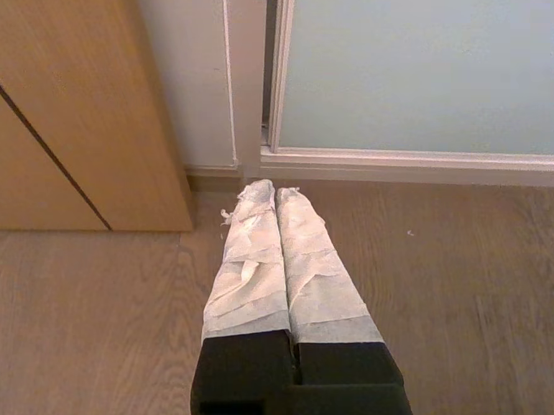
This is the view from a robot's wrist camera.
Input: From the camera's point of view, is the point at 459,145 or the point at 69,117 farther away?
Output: The point at 459,145
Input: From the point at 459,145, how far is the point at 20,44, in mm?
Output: 689 mm
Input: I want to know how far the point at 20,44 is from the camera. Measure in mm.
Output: 324 mm
